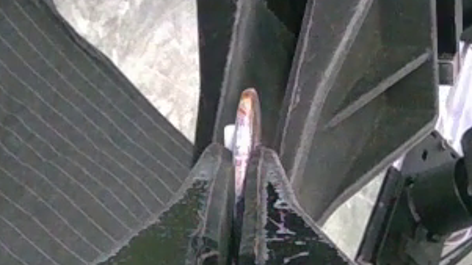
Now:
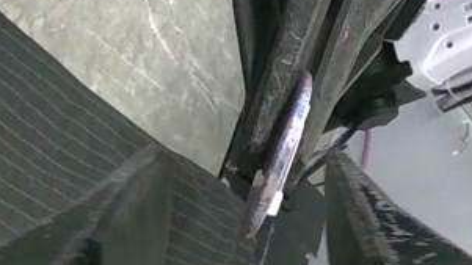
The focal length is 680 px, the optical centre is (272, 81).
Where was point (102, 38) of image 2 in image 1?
hidden
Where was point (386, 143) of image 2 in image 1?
out of view
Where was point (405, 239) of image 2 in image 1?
on the gripper
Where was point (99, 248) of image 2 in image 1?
on the gripper
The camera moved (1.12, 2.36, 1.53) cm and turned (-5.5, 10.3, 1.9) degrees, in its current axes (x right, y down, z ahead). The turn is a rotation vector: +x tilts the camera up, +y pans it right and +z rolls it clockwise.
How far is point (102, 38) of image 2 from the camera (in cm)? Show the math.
Same point in image 1: hidden, so can't triangulate
Depth ≈ 53.1 cm
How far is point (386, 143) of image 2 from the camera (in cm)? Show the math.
Same point in image 1: out of view, so can't triangulate
Depth ≈ 79.3 cm
